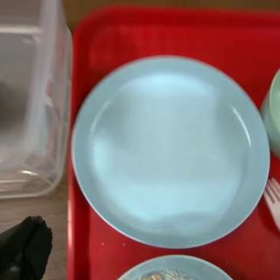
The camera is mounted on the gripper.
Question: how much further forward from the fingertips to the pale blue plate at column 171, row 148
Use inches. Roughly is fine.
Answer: 6 inches from the fingertips.

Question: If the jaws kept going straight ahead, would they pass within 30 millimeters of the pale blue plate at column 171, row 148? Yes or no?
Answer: No

